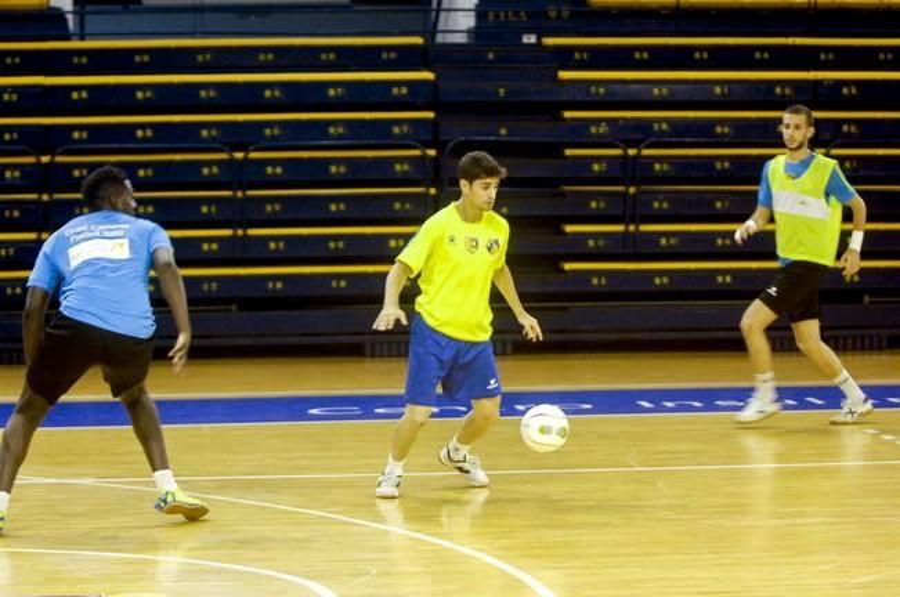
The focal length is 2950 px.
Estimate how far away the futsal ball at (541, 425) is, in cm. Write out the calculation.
Edge pixels: (519, 428), (569, 428)
Physical size ≈ 23.8 cm
Size in the image = 569 - 519 = 50 px
Distance from the camera = focal length * physical size / size in the image = 2950 * 23.8 / 50 = 1404.2 cm
